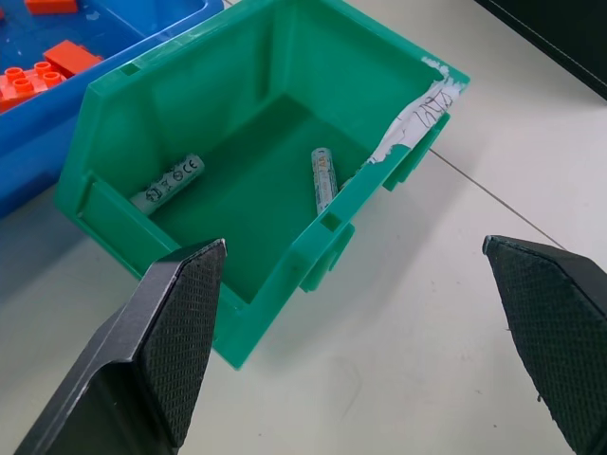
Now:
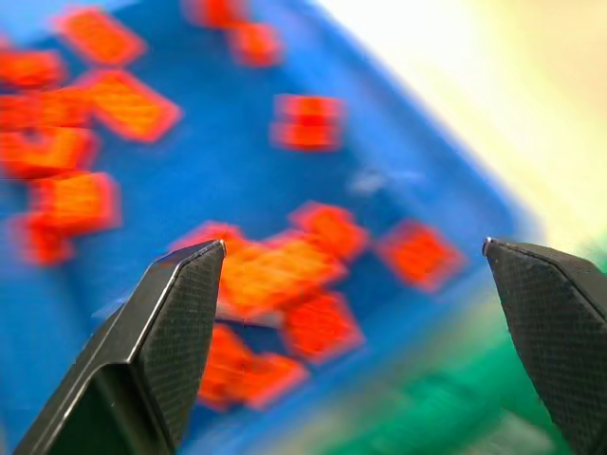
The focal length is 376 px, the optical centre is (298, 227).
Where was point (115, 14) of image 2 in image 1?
out of view
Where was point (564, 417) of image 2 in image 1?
on the gripper
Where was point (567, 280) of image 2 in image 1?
on the gripper
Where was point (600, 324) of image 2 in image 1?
on the gripper
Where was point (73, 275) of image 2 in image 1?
out of view
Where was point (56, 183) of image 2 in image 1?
out of view
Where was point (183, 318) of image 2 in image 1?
on the gripper
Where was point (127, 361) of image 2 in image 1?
on the gripper
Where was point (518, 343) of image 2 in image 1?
on the gripper
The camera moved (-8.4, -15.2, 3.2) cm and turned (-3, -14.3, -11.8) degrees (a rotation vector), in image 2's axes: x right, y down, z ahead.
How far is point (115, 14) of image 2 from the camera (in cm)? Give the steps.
Match in image 1: out of view, so can't triangulate
Estimated depth ≈ 28.2 cm
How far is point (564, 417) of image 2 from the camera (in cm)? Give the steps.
Match in image 1: it moves with the camera, so can't triangulate
Estimated depth ≈ 7.1 cm
